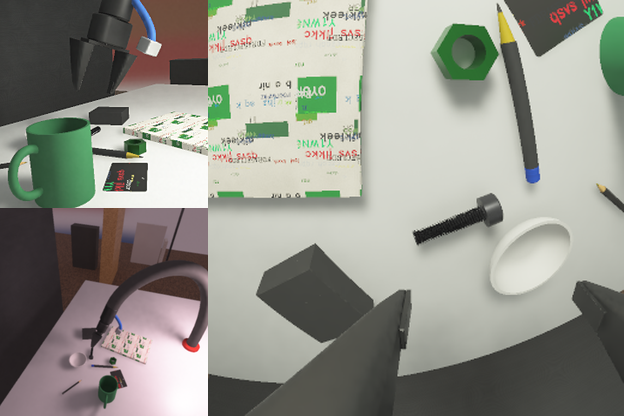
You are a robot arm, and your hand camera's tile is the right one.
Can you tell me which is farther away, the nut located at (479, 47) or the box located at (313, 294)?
The box.
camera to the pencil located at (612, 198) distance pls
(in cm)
21 centimetres.
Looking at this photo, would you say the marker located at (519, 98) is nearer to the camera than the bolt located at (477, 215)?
Yes.
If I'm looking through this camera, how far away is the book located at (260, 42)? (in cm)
10 centimetres.
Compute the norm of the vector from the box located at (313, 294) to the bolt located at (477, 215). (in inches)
5 inches.
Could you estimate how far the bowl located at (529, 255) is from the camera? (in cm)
23 centimetres.
